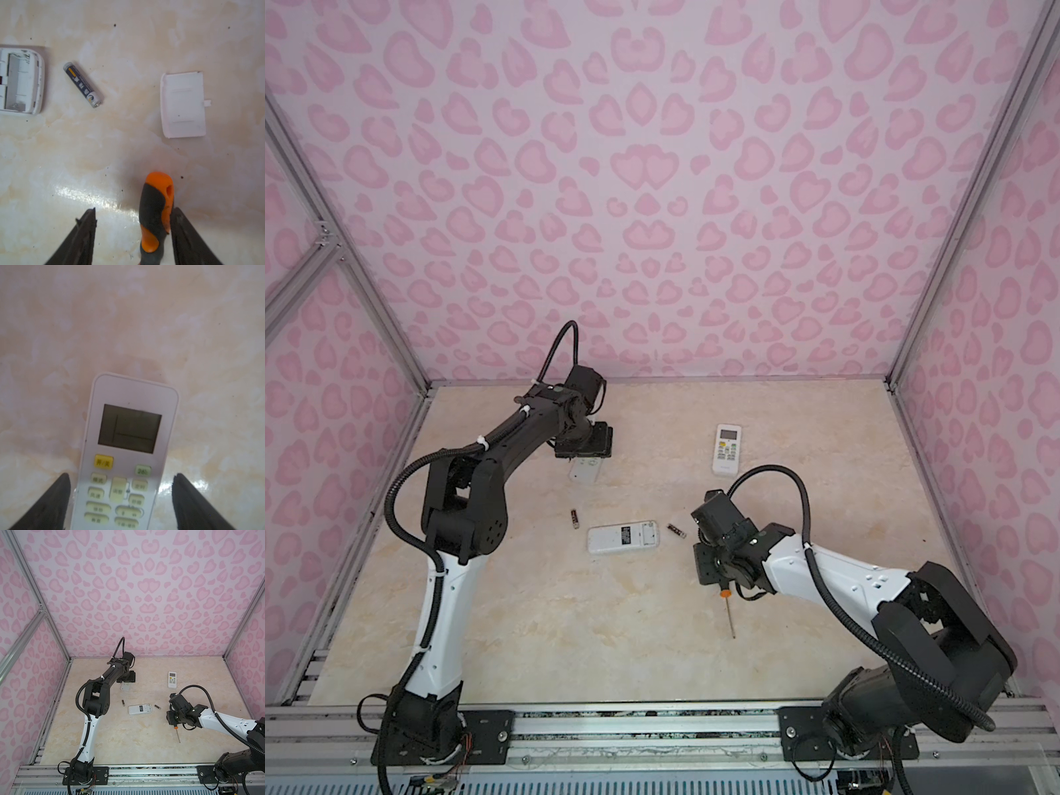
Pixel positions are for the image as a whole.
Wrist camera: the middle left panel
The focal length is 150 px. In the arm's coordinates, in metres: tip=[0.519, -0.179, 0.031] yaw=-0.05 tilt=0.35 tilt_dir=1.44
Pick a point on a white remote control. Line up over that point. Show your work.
White remote control: pixel (128, 448)
Going straight down, the gripper lands at: (119, 480)
Offset right in the image ≈ 0.006 m
Offset up in the image ≈ 0.020 m
Image right, in the arm's axes = (cos(yaw), sin(yaw)) = (cos(-0.05), sin(-0.05)) = (0.999, -0.050)
Image up, in the arm's axes = (-sin(yaw), cos(yaw)) = (0.050, 0.999)
Move = offset right · image right + offset up · image up = 0.006 · (0.999, -0.050) + 0.020 · (0.050, 0.999) = (0.007, 0.020) m
New position = tip + move = (0.519, -0.179) + (0.007, 0.020) = (0.526, -0.159) m
Distance to move = √(0.007² + 0.020²) = 0.021 m
Lined up before the move (within 0.02 m)? 0.021 ≥ 0.02, so no
